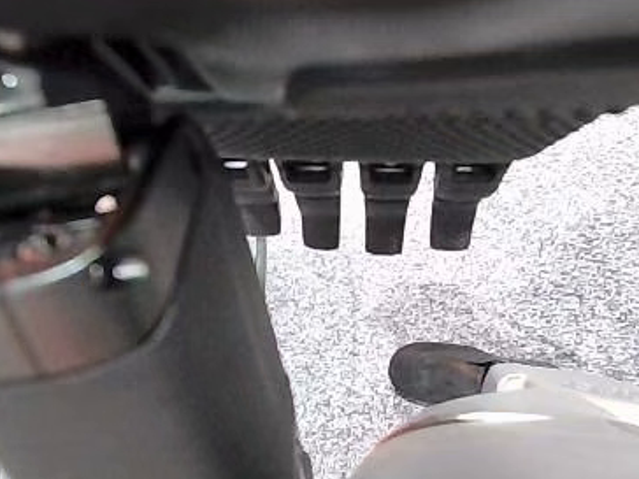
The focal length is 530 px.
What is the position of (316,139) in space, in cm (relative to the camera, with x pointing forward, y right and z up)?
(8.1, 0.0, 1.5)

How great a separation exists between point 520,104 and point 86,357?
0.054m

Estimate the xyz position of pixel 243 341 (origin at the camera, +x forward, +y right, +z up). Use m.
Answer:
(0.067, -0.010, -0.013)

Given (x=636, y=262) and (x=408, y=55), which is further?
(x=636, y=262)

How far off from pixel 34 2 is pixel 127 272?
0.025m

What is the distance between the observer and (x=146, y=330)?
54 millimetres

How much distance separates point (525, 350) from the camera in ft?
1.772

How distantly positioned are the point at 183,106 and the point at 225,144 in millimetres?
20

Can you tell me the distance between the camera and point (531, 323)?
54.4 centimetres

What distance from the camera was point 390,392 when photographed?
569 millimetres

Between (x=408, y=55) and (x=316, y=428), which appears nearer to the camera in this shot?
(x=408, y=55)

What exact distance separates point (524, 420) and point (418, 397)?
430 millimetres

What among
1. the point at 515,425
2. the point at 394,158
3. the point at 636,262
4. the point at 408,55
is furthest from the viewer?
the point at 636,262

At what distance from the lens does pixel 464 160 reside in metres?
0.095

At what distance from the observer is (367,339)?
0.587 m

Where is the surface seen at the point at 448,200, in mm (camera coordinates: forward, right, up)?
(121, 29, 9)

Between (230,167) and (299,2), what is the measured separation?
0.073 m

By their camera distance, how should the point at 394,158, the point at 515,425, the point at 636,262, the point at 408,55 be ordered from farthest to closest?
the point at 636,262
the point at 515,425
the point at 394,158
the point at 408,55

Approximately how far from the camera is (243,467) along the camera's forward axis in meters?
0.070

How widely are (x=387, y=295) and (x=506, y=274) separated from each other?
131 mm

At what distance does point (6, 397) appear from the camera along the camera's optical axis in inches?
2.15

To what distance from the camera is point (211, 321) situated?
0.061 metres

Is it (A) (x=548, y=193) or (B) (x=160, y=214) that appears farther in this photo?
(A) (x=548, y=193)
